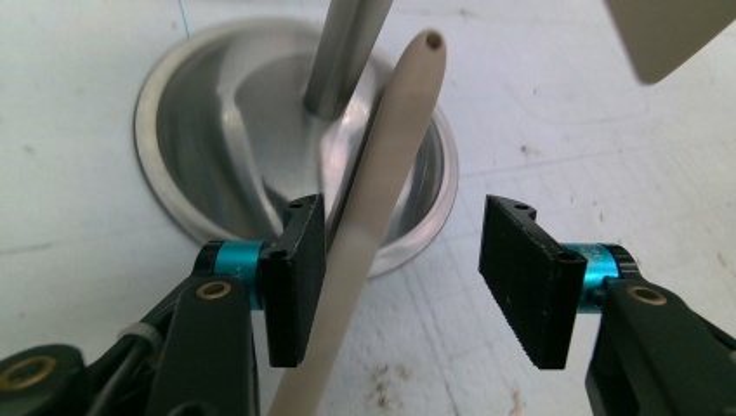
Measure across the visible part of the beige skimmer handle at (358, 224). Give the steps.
Physical size ≈ 1.8 cm
Edges: (342, 218), (384, 234)
Size in pixels = √((384 - 342)² + (234 - 218)²) = 45 px
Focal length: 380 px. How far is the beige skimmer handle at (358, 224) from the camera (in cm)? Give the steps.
Depth = focal length × physical size / size in pixels = 380 × 1.8 / 45 = 15.2 cm
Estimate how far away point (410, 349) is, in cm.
14.7
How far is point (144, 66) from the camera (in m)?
0.166
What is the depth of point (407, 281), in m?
0.160
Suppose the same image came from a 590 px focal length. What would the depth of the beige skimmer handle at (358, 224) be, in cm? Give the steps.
Depth = focal length × physical size / size in pixels = 590 × 1.8 / 45 = 23.6 cm
